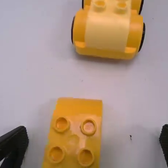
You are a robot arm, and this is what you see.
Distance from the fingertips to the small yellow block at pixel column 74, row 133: 1.9 centimetres.
